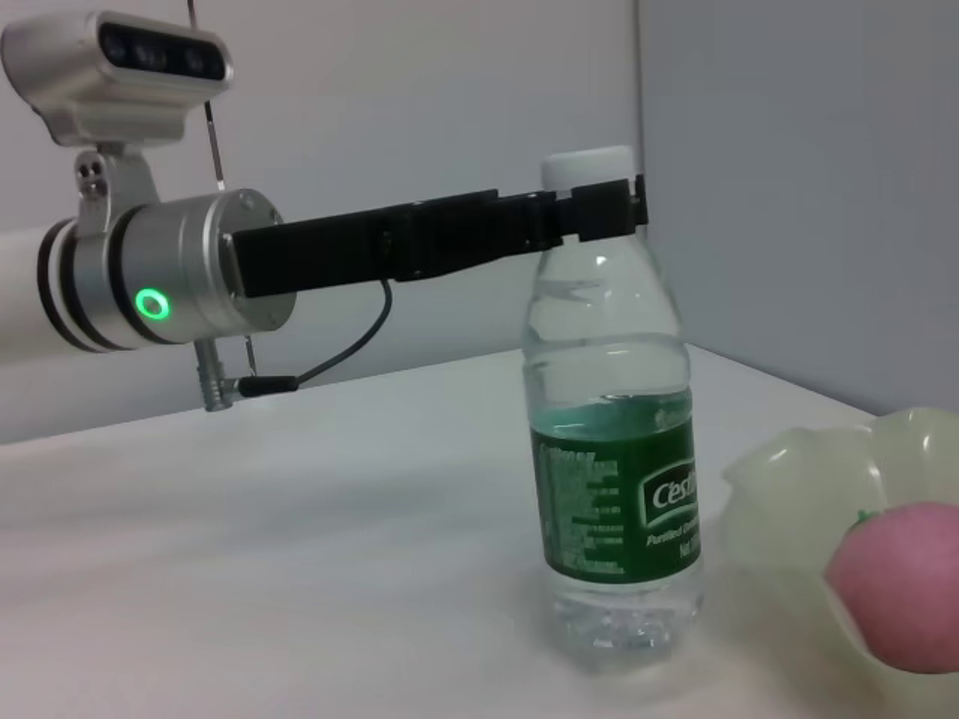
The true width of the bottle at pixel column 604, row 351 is 6 cm.
